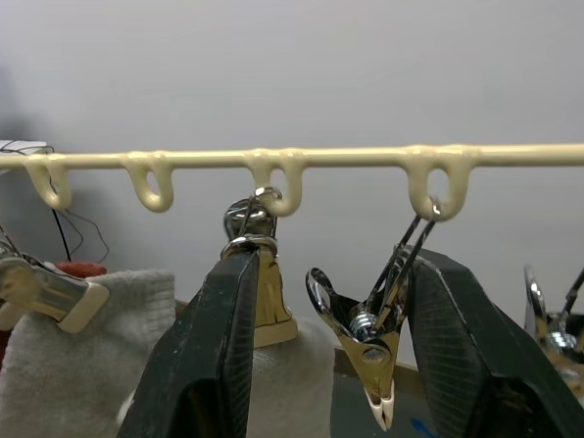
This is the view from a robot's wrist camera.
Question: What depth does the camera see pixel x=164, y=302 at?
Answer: 13.0 centimeters

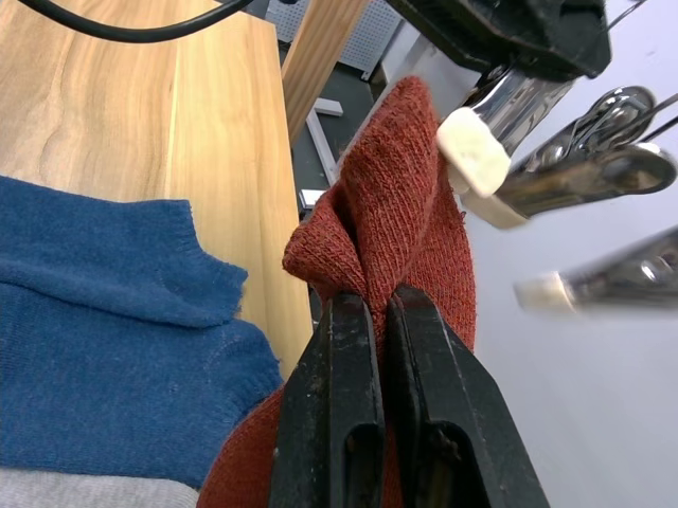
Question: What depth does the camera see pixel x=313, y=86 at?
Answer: 44.1 centimeters

